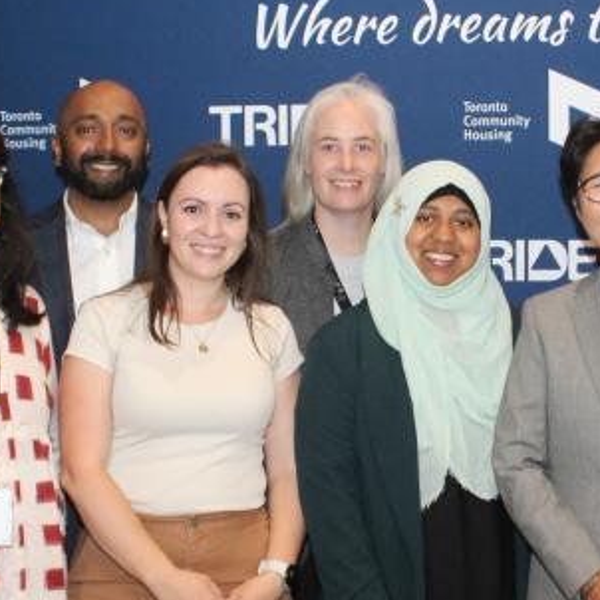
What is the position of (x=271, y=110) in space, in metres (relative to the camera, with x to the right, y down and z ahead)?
(-0.08, -0.56, 3.52)

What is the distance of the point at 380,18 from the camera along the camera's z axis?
345 cm

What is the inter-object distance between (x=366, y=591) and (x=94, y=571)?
1.80 ft

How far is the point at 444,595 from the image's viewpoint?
7.89 feet

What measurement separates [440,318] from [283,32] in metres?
1.34

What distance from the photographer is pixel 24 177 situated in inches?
143

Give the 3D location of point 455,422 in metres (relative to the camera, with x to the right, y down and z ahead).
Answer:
(0.32, 0.25, 2.44)

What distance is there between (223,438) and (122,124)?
44.4 inches

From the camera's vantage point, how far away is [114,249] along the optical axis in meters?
3.10

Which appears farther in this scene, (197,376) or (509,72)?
(509,72)

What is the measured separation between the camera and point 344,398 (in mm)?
2456

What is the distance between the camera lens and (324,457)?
244 cm

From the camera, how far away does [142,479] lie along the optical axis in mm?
2387

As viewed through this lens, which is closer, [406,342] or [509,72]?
[406,342]

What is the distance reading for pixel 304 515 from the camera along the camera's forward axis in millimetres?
2470

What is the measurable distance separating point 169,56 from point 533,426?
175cm

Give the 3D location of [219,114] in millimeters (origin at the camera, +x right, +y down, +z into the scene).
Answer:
(-238, -552, 3536)

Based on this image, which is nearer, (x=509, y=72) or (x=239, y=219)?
(x=239, y=219)

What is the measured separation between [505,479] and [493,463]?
6cm

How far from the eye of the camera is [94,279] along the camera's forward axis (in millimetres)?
3056
